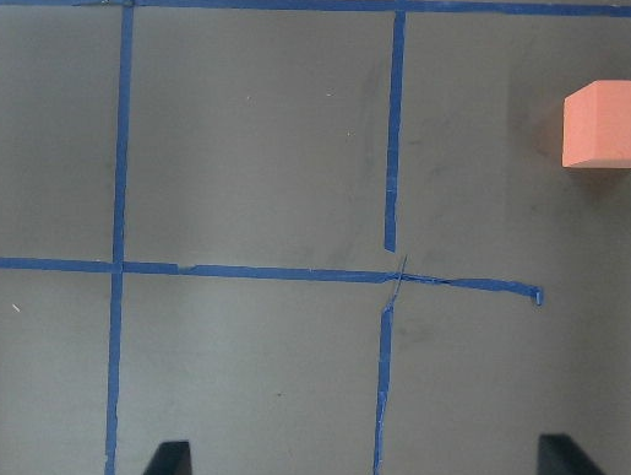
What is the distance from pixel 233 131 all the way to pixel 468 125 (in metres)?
0.209

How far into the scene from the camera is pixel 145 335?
51.8cm

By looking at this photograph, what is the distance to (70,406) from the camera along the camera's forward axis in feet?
1.710

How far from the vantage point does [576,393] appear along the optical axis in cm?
50.0

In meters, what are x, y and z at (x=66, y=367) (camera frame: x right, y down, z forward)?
(-0.228, 0.119, 0.521)

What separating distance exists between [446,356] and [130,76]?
14.91 inches

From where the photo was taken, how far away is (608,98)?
435mm

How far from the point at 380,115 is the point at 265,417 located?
290mm

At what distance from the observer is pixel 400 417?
0.507m

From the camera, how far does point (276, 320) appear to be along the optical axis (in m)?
0.512

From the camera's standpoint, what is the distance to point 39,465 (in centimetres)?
52.3

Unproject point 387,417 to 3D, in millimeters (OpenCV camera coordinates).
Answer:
(65, 162, 508)

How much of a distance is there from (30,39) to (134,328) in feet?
0.914

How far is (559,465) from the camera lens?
131 millimetres

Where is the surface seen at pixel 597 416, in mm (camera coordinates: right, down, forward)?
(249, 159, 499)

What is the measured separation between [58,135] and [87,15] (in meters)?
0.112

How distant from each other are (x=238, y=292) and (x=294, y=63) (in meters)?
0.211

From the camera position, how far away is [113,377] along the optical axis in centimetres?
51.9
